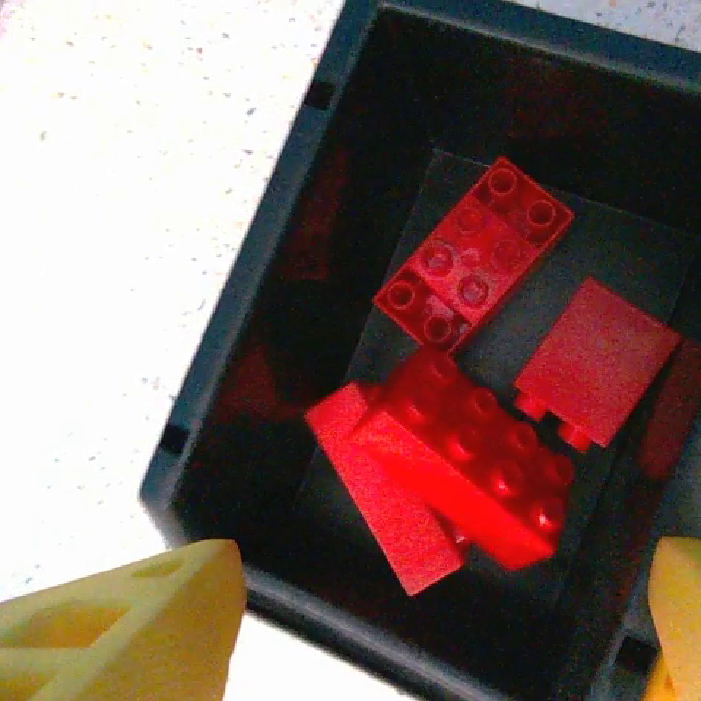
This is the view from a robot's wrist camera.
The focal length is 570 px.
1. Question for the scene: gripper goes 5 cm ahead in its facing direction — is the black bin seen at column 473, row 272 still beyond it?
Yes.
2. Q: in the gripper's frame, how should the end effector translate to align with the black bin seen at column 473, row 272, in cm? Answer in a sentence.
Jog 1.0 cm right and 1.6 cm up.
